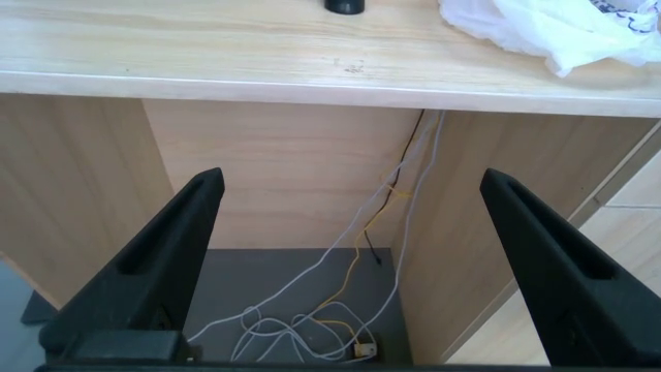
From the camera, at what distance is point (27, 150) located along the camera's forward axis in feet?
1.65

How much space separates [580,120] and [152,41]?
1.770ft

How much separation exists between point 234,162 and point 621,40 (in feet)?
2.80

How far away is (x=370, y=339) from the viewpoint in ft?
3.68

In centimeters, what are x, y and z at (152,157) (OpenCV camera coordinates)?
(-45.8, -9.0, 89.6)

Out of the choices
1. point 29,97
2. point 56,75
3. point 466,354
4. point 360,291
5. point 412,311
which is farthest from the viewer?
point 360,291

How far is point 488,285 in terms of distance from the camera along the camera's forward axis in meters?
0.70

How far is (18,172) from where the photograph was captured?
0.49m

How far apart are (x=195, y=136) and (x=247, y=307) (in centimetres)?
58.7

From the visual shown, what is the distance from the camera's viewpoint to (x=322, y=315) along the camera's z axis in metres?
1.16

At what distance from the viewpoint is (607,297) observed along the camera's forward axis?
0.08 metres

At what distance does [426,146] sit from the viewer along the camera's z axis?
980 millimetres

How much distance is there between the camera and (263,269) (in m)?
1.25

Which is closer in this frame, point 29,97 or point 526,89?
point 526,89

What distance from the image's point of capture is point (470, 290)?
0.76 meters

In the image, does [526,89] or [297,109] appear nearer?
[526,89]

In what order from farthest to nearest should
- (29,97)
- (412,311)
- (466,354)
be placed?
(412,311)
(466,354)
(29,97)

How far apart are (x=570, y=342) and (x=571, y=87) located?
1.086 ft

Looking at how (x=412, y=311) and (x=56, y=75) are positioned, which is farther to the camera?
(x=412, y=311)

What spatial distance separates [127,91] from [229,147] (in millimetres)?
668

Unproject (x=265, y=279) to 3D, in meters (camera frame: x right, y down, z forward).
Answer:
(-0.225, 0.307, 1.226)

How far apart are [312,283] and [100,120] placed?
0.81 metres

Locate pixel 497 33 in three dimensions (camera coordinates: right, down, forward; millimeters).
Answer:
(184, -175, 381)
